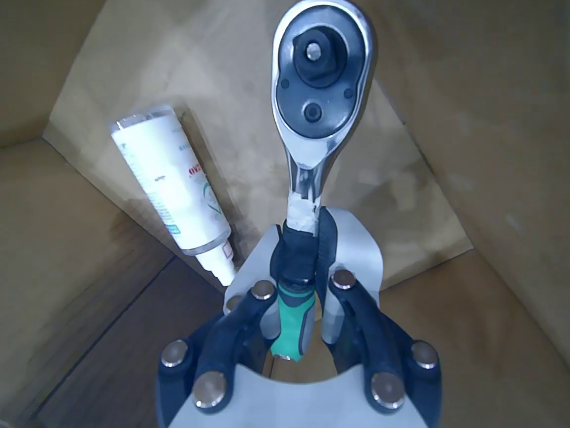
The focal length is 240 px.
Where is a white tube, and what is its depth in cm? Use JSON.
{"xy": [167, 181], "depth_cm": 14.7}
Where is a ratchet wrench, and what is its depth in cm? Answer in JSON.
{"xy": [319, 87], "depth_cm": 7.7}
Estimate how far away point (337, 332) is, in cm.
8.7
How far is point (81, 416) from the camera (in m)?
0.12
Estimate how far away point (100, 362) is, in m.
0.14
